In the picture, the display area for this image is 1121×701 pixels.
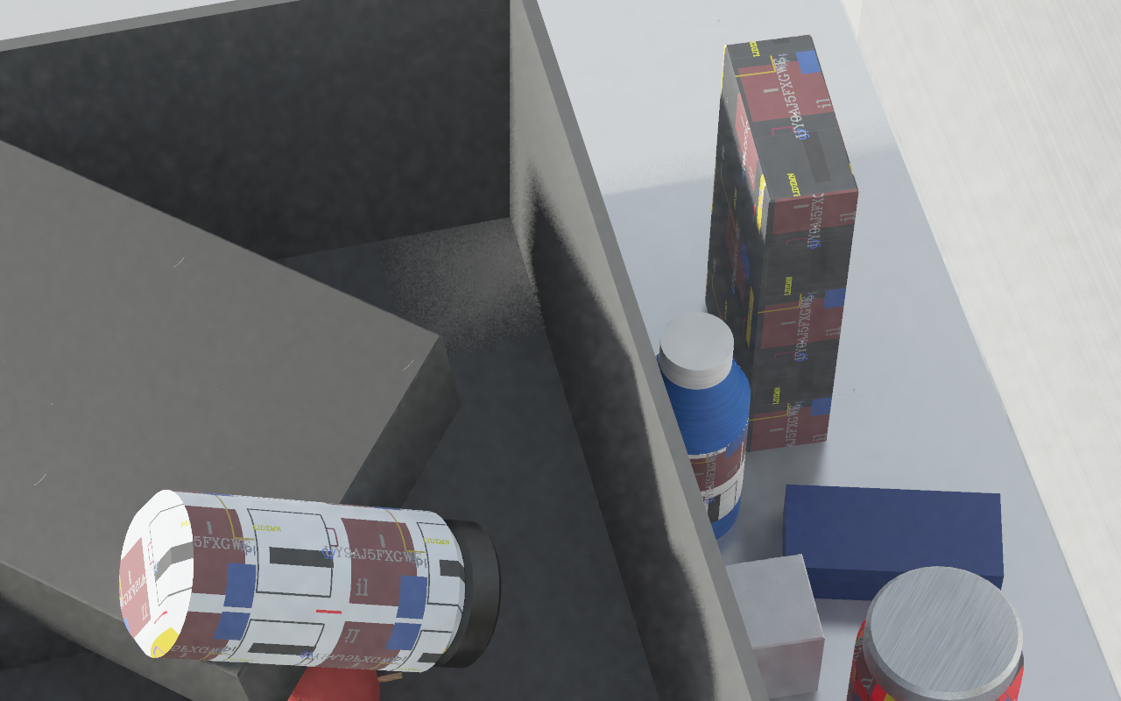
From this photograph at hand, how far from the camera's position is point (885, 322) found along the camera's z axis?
1.49m

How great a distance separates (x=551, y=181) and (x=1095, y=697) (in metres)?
0.31

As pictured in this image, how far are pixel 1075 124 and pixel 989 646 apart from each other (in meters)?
0.74

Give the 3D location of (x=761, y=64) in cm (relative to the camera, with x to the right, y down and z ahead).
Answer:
(8.3, -11.7, 135.4)

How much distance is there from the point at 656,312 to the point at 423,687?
0.22 metres

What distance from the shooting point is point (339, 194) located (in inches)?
58.30

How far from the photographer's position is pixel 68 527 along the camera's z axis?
122.8 cm

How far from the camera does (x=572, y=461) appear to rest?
144.0cm

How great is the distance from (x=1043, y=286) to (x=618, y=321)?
79.6cm

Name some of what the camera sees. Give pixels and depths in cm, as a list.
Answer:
- box (780, 235): 132.8 cm

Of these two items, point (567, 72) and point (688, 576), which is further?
point (567, 72)

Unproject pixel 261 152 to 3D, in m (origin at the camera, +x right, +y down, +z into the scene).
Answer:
(-0.131, -0.087, 1.446)

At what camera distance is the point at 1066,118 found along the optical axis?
1.94 m

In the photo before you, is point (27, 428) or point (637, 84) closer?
point (27, 428)

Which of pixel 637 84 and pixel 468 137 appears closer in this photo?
pixel 468 137

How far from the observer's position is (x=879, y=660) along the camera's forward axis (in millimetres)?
1229

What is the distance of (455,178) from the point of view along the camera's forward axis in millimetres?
1492

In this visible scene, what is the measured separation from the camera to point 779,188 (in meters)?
1.31
